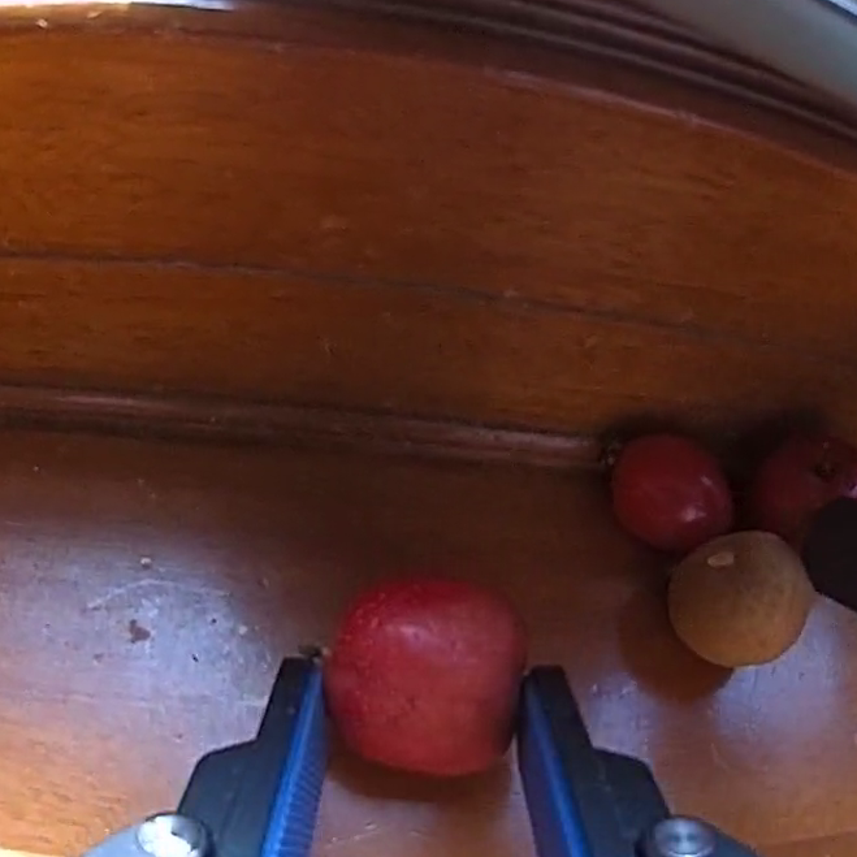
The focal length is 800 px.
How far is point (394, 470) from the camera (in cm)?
15.8
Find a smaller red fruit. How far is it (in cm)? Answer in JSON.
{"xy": [667, 488], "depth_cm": 15.0}
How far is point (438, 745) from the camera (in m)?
0.113
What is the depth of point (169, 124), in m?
0.097
